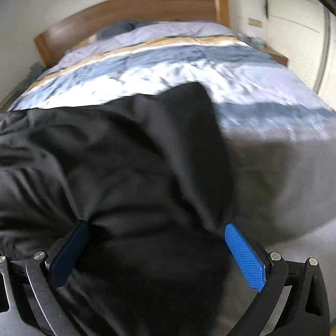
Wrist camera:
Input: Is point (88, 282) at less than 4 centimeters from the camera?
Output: no
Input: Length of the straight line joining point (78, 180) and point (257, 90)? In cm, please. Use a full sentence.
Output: The straight-line distance between point (78, 180) and point (257, 90) is 42.0 centimeters.
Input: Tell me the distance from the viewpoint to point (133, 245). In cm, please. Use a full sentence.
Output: From the viewpoint of this photo, point (133, 245) is 10.0 centimeters away.
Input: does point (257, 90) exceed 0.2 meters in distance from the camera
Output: yes
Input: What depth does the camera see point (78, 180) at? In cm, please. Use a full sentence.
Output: In camera coordinates, point (78, 180) has a depth of 11.0 centimeters.
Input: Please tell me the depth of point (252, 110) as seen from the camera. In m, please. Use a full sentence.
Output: Seen from the camera, point (252, 110) lies at a depth of 0.268 meters.
